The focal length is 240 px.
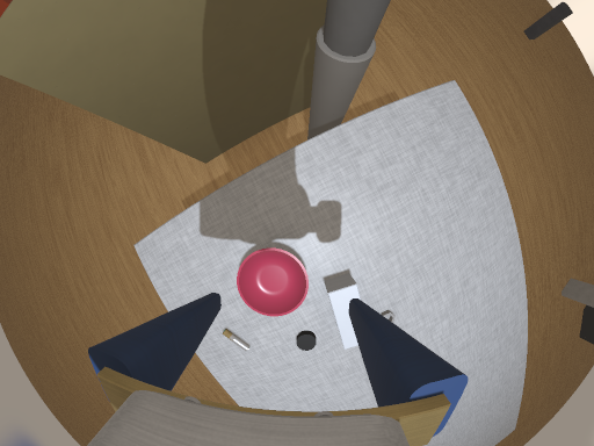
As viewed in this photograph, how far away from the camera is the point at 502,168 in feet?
2.995

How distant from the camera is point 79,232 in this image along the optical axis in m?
0.977

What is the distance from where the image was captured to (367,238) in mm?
302

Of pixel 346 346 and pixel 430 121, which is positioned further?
pixel 430 121

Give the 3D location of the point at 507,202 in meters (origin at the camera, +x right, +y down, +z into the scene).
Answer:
(0.367, -0.035, 0.294)

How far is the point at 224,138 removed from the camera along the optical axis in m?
0.813

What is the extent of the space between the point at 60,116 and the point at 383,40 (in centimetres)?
212.0

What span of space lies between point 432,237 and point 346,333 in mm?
181

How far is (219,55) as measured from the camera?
15.25 inches

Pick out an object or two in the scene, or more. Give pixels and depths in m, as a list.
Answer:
- bowl (273, 281): 0.304 m
- cap (305, 340): 0.300 m
- block (340, 304): 0.258 m
- battery (236, 339): 0.305 m

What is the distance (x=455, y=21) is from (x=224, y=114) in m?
1.568

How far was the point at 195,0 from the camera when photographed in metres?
0.224

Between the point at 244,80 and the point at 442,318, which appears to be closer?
the point at 442,318

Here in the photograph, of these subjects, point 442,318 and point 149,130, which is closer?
point 442,318

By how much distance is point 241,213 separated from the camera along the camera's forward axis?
0.303 metres

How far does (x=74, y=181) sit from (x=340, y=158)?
1.561m

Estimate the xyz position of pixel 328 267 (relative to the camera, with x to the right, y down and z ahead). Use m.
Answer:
(0.042, 0.059, 0.305)

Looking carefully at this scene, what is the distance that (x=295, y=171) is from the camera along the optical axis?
29.9 cm
